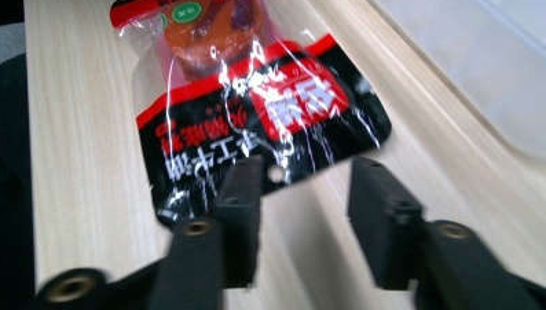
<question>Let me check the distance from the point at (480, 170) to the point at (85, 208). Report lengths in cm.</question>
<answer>Around 19 cm, point to point.</answer>
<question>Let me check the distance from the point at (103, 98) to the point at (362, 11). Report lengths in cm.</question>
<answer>Around 17 cm, point to point.</answer>
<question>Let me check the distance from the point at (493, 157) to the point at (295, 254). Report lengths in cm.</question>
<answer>Around 10 cm, point to point.</answer>
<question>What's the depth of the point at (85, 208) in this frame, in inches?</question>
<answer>The point at (85, 208) sits about 6 in away.</answer>
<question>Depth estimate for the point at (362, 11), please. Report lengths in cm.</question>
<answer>It's 19 cm away.</answer>
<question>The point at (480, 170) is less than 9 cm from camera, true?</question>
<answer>No.</answer>
